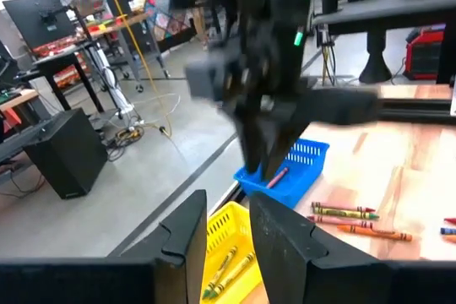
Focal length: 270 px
The red crayon @ (324, 219) to the right of the gripper?
(A) No
(B) Yes
(B) Yes
Would moving the blue crayon @ (447, 231) left or right bring it to the horizontal centre of the image?
(A) right
(B) left
(B) left
Which direction, right or left, gets the red crayon @ (324, 219) over to the orange crayon @ (396, 236)?
(A) right
(B) left
(A) right
gripper needs to back off from the red crayon @ (324, 219) — up or down in the frame?
(A) up
(B) down
(A) up
